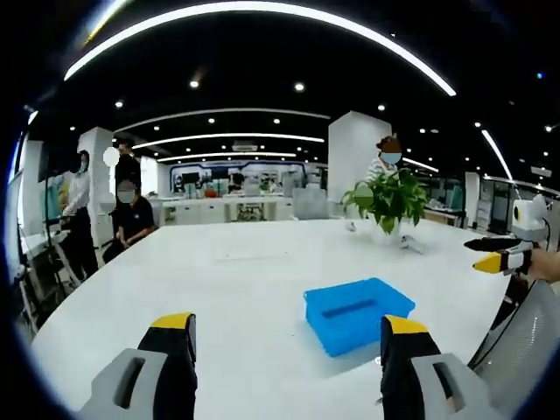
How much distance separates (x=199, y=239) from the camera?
2.509 ft

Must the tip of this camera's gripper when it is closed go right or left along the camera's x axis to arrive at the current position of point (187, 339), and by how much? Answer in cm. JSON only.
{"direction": "left", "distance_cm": 5.4}

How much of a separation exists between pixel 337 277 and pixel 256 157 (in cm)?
505.8

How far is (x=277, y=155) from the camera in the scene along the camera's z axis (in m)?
4.913

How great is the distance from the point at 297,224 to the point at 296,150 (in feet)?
14.651

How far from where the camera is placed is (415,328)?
2.97 inches

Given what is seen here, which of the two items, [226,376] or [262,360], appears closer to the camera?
[226,376]

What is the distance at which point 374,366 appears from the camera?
186mm

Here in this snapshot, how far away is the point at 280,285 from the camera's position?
424 mm

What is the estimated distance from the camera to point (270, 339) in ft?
0.838

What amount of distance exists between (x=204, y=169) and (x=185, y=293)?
17.710 feet

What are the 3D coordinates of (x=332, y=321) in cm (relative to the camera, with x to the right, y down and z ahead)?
(7.4, 16.6, 29.3)

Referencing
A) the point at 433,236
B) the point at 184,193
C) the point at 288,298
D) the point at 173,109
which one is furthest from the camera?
the point at 184,193

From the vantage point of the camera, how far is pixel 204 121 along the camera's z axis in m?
3.418

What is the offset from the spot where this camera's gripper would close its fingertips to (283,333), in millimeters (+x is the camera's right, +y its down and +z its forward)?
(-16, 116, 153)

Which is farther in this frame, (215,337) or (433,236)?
(433,236)

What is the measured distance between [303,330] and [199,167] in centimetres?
566.9

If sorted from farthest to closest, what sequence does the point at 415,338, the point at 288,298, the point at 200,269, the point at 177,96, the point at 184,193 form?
the point at 184,193 → the point at 177,96 → the point at 200,269 → the point at 288,298 → the point at 415,338

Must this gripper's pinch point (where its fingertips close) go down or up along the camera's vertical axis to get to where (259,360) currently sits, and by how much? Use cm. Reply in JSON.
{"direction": "down", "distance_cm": 12.9}

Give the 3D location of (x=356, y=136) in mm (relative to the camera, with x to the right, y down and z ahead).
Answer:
(1139, -1584, 2766)

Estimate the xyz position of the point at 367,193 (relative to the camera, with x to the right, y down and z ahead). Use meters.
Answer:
(0.332, -0.146, 0.735)

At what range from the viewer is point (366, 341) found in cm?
22.6

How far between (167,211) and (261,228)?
297.1cm

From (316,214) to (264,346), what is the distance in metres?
2.200

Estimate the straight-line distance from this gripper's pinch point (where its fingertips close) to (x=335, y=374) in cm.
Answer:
16.3

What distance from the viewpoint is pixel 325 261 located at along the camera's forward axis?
1.882ft

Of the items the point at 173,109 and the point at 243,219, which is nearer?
the point at 173,109
